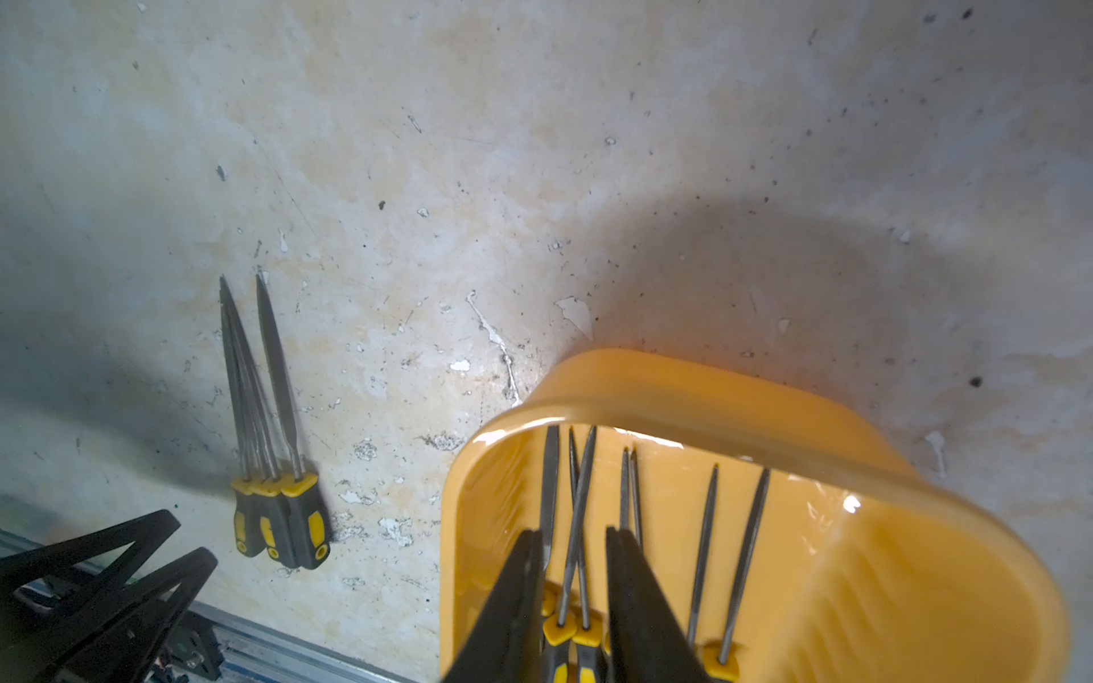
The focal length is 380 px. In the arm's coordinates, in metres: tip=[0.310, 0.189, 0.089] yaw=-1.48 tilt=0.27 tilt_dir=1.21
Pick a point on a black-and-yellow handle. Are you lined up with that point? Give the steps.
Black-and-yellow handle: pixel (248, 534)
Spot straight below the gripper: (611, 390)
Gap right in the image ≈ -0.234 m
Gap up in the image ≈ -0.123 m
Image right, in the arm's axes = (cos(yaw), sin(yaw)) = (cos(-1.48), sin(-1.48)) = (0.091, -0.996)
Image up, in the arm's axes = (-sin(yaw), cos(yaw)) = (0.996, 0.091)
Move = gap right * image right + gap up * image up = -0.234 * (0.091, -0.996) + (-0.123) * (0.996, 0.091) = (-0.144, 0.222) m
Goal = tip + move = (0.310, 0.189) + (-0.144, 0.222) = (0.166, 0.411) m
Length of the move = sqrt((-0.144)^2 + 0.222^2) = 0.265 m
Lined up (within 0.02 m)? 0.265 >= 0.02, so no
